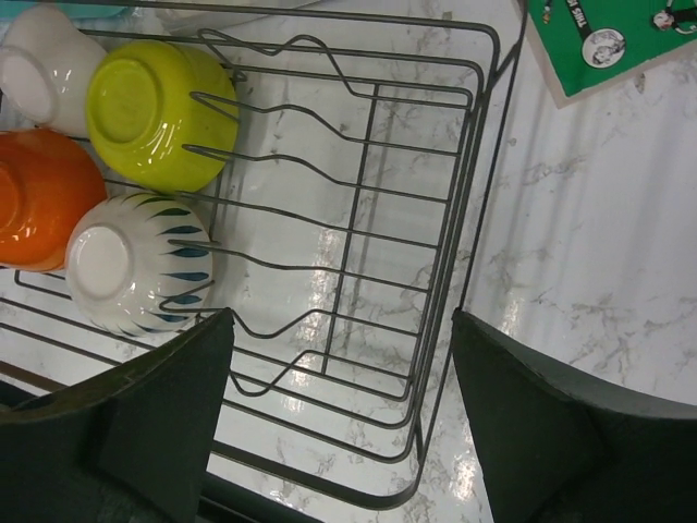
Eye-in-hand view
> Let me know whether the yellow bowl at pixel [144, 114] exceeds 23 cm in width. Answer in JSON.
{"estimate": false}
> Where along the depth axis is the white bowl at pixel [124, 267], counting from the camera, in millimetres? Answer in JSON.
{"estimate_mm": 282}
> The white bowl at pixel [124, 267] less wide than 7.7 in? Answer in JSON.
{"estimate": true}
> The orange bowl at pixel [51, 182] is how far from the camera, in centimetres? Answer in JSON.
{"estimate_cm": 31.0}
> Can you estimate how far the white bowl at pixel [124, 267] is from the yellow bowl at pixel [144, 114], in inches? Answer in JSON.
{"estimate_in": 4.0}
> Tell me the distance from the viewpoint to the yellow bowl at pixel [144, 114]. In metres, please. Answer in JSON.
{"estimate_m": 0.277}
